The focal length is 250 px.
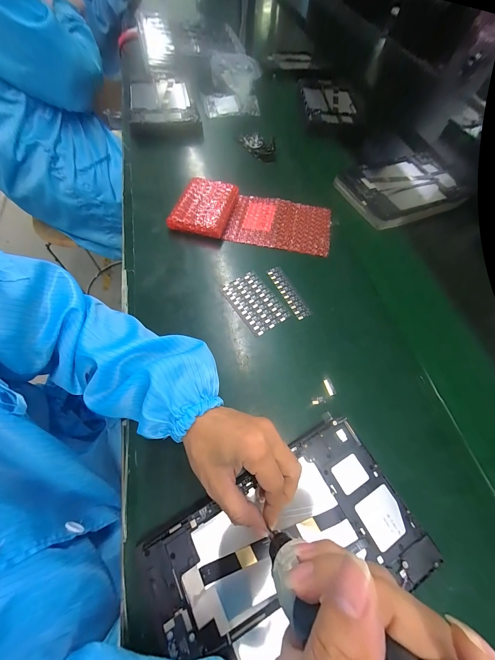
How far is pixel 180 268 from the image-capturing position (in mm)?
391

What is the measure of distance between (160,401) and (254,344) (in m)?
0.153

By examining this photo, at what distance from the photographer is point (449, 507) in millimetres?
261

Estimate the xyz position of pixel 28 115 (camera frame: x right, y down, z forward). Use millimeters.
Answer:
(-476, -465, 533)

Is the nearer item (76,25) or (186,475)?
(186,475)

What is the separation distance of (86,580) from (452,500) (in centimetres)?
37.8

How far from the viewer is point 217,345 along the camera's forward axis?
33.4cm

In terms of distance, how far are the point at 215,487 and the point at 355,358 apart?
0.781 feet

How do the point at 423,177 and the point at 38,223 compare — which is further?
the point at 38,223

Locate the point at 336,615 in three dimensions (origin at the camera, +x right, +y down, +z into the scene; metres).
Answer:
(0.033, 0.105, 0.091)

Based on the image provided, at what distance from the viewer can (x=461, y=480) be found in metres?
0.273

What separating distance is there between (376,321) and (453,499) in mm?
219

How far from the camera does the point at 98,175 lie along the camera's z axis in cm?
64.6

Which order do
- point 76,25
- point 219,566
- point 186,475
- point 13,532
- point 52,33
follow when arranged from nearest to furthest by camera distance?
point 13,532 < point 219,566 < point 186,475 < point 52,33 < point 76,25

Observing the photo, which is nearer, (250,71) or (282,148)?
(282,148)

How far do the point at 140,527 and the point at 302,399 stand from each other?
0.709 feet

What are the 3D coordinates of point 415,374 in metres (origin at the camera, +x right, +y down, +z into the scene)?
(0.224, 0.059, 0.327)

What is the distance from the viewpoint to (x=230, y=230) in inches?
17.10

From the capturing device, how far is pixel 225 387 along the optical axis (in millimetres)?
309

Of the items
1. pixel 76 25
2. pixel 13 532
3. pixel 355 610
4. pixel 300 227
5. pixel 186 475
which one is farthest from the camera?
pixel 76 25

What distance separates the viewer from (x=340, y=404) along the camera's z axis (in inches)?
12.15

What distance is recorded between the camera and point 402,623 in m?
0.094

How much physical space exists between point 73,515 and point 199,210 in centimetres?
44.7
